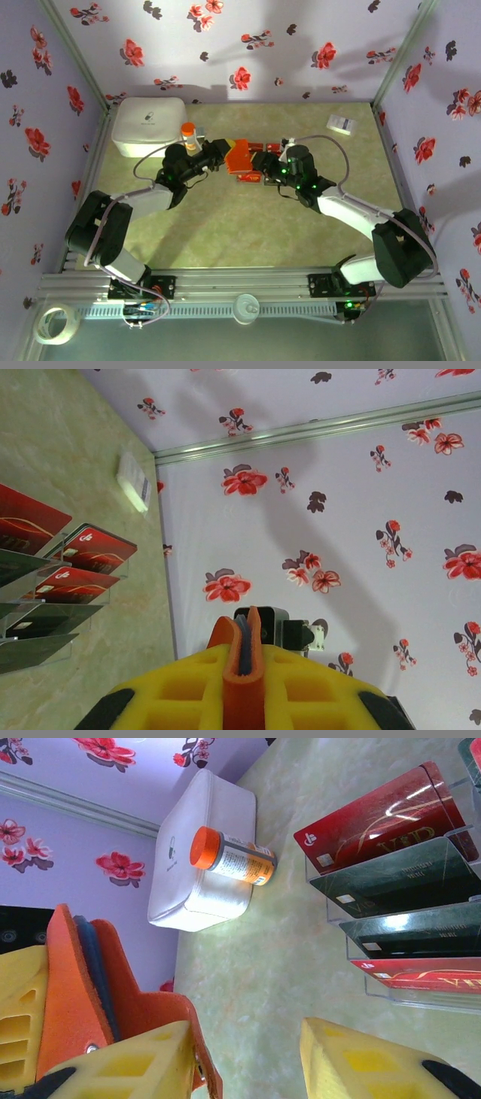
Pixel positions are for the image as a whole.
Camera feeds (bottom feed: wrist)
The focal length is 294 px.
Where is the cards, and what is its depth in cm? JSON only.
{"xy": [391, 813], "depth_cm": 15.1}
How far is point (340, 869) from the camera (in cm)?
19.7
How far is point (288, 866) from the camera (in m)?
0.383
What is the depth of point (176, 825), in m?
0.527
